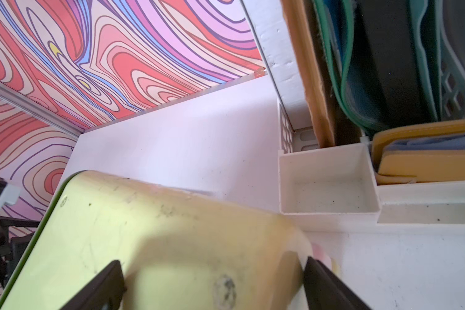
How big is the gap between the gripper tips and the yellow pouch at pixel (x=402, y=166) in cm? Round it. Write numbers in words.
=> eighteen centimetres
